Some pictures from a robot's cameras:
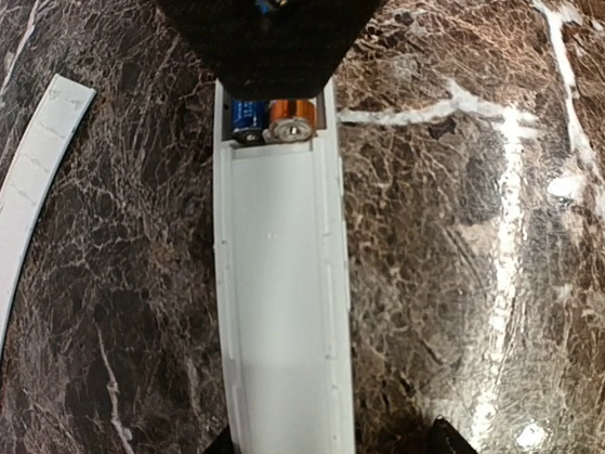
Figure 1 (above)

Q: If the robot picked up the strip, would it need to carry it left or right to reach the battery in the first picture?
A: Right.
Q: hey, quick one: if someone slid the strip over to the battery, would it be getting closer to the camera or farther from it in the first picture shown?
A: Closer.
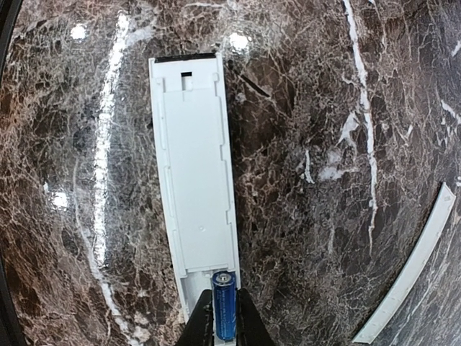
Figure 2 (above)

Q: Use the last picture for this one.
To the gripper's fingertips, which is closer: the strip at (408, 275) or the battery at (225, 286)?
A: The battery.
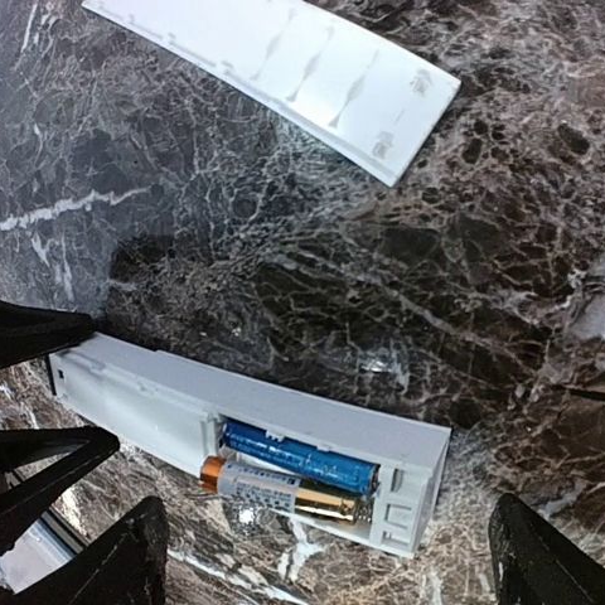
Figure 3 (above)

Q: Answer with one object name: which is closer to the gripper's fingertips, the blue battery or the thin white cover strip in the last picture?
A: The blue battery.
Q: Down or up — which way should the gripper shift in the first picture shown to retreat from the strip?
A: Down.
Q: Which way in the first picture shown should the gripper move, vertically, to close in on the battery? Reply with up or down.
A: Up.
